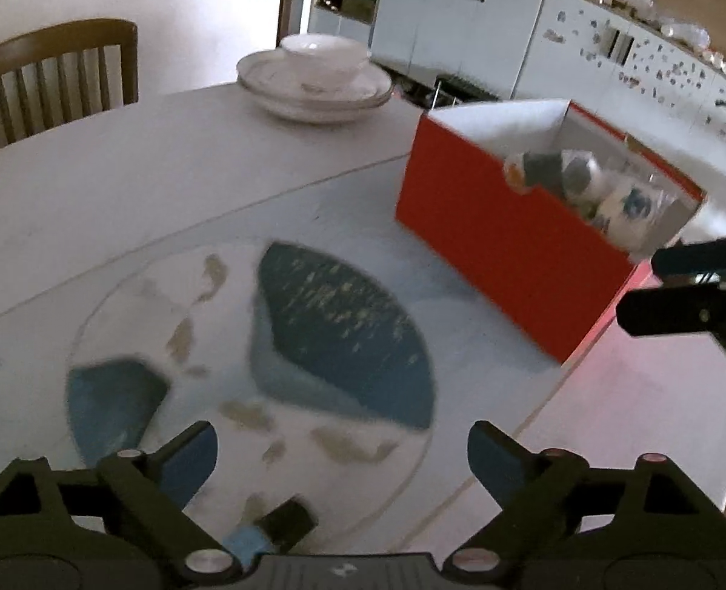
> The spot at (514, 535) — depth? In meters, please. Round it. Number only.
0.06
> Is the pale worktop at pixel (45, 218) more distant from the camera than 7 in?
Yes
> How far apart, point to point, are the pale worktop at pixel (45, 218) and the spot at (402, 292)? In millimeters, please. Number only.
334
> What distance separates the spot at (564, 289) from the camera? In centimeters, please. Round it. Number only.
30
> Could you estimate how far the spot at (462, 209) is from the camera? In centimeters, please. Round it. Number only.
36
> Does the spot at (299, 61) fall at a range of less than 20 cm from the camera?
No
